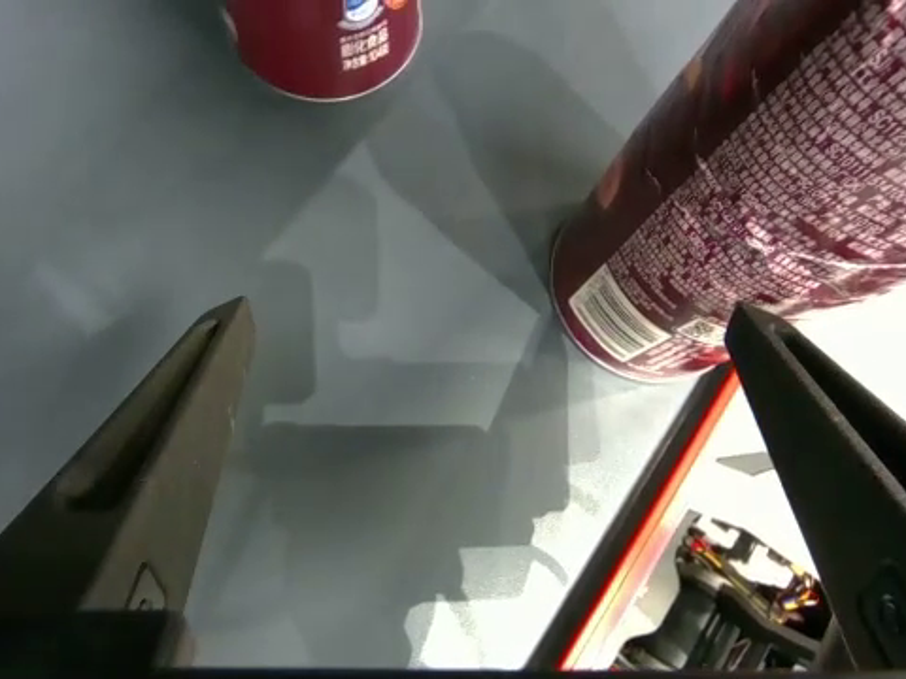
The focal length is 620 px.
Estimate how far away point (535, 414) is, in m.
0.193
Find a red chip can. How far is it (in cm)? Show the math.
Position in the image: (325, 48)
Opposite edges: (238, 50), (414, 50)
Span in the image = 414 - 238 = 176 px
Real span ~ 5.5 cm
Distance from the camera = focal length * real span / span in the image = 620 * 5.5 / 176 = 19.4 cm
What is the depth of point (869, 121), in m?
0.087
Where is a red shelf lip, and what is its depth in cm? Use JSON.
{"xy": [644, 549], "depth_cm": 18.9}
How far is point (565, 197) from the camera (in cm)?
21.0
